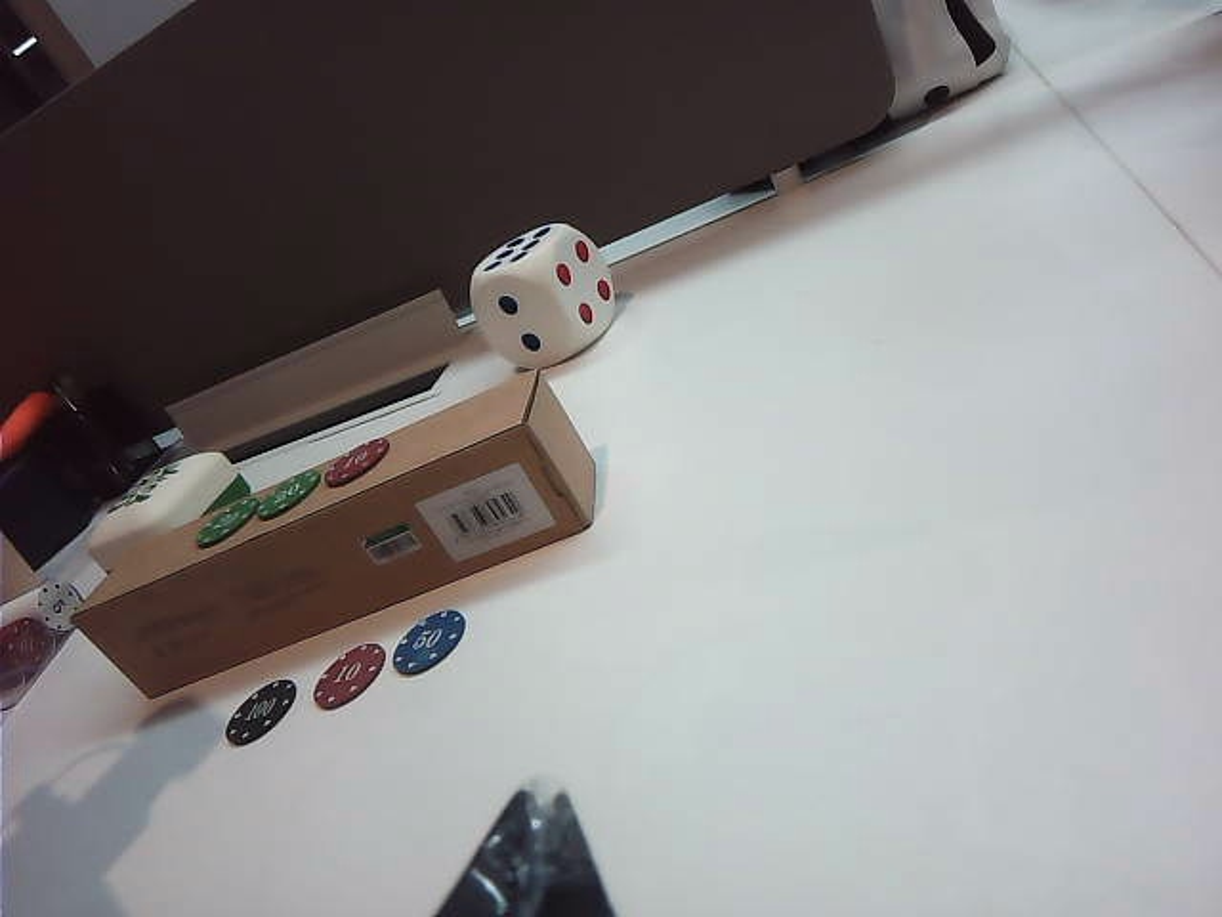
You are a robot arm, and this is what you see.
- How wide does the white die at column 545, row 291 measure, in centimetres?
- 10.9 cm
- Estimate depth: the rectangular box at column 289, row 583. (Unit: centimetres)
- 46.1 cm
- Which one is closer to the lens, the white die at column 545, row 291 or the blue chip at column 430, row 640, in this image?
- the blue chip
